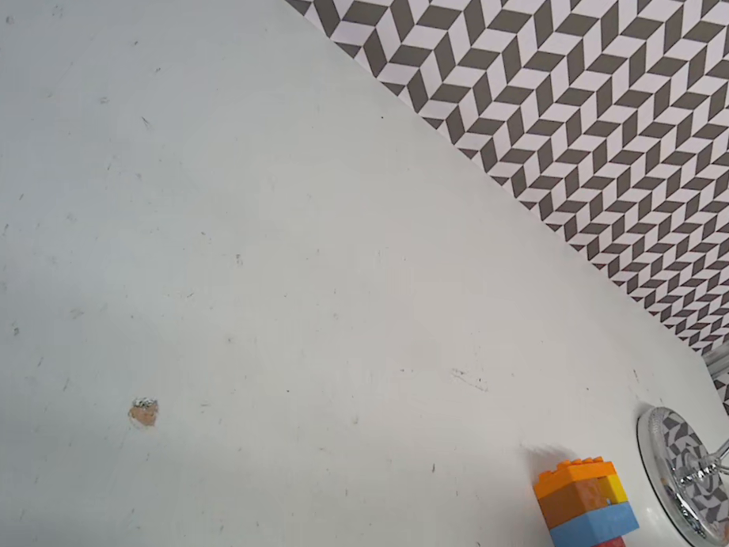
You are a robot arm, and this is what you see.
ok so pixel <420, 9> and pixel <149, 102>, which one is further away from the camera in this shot pixel <420, 9>
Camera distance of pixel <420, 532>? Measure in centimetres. 25.5
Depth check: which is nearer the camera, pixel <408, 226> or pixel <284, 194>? pixel <284, 194>
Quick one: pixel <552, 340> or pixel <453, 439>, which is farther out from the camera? pixel <552, 340>
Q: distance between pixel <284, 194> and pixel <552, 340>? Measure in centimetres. 27.5
